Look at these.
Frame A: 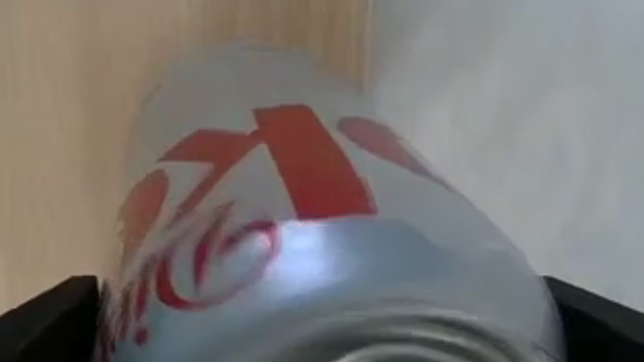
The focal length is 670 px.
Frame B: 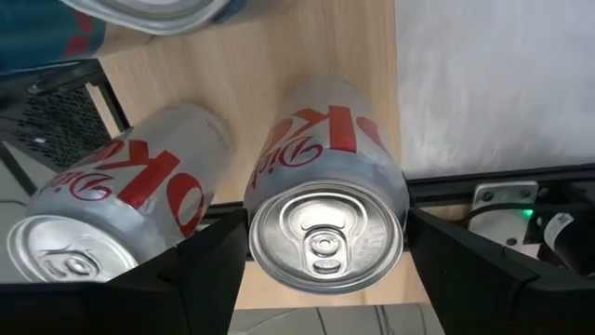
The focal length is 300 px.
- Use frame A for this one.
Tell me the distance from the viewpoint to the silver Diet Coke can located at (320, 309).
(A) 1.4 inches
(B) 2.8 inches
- B
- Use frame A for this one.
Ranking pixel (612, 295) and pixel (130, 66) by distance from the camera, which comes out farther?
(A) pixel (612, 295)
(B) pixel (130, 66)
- A
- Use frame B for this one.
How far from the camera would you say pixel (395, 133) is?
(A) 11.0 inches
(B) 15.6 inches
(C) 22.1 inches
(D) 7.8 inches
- D
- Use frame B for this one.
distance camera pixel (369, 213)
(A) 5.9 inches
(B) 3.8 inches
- B
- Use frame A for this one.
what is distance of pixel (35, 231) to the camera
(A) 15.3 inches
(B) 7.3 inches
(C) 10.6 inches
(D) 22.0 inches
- B
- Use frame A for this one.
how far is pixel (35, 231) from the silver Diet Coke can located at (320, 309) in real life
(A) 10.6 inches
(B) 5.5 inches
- B
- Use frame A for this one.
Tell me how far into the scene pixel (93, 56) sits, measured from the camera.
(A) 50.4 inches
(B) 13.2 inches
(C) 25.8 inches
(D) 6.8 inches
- D
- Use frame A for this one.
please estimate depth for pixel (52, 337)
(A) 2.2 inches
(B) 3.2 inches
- B
